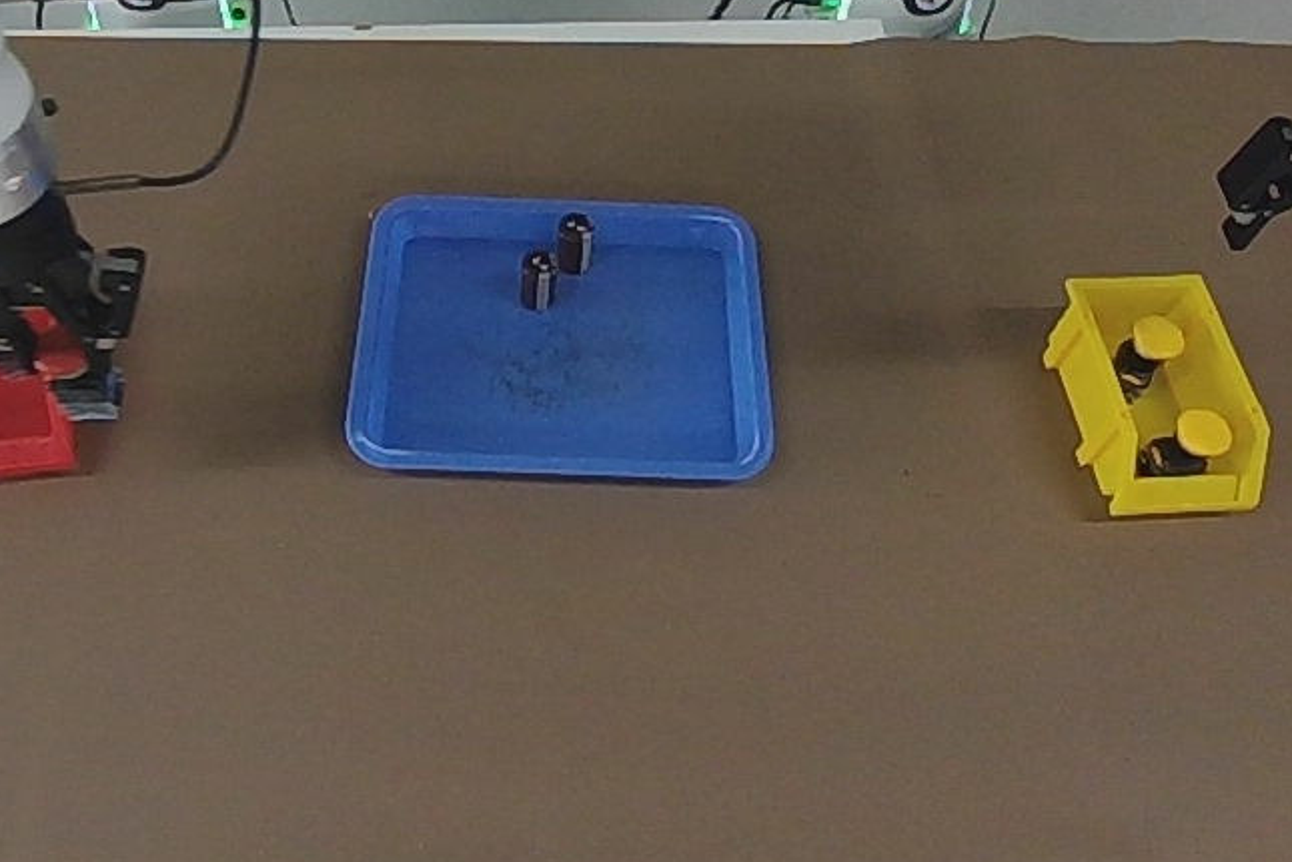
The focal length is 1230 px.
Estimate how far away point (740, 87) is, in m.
1.212
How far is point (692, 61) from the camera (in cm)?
123.0
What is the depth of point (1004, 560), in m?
0.925
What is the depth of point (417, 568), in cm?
91.7
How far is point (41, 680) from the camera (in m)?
0.863
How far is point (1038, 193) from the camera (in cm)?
113.3
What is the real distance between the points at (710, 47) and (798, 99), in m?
0.107
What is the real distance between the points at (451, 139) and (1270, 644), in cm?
78.0
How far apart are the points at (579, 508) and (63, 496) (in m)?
0.397
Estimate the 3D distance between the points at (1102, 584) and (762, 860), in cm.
33.5
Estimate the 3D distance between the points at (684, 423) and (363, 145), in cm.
40.7
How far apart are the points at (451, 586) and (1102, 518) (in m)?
0.500
